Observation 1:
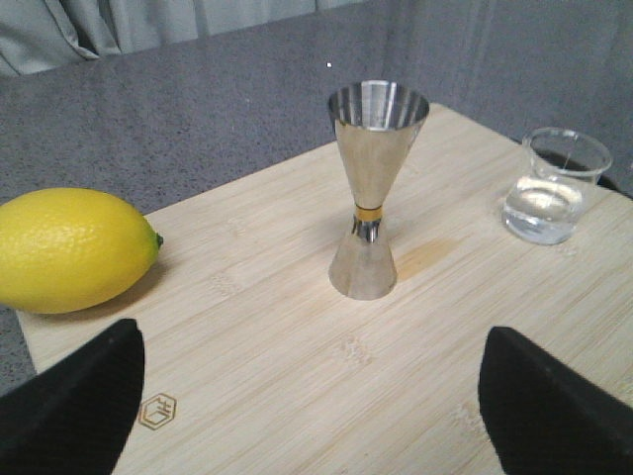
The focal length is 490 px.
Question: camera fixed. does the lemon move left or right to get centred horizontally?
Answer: Right.

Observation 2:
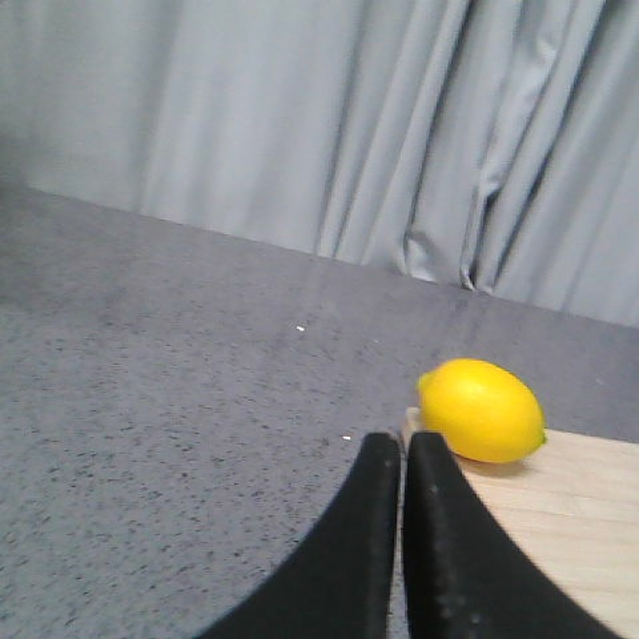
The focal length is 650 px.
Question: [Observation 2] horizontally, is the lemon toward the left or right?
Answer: Right.

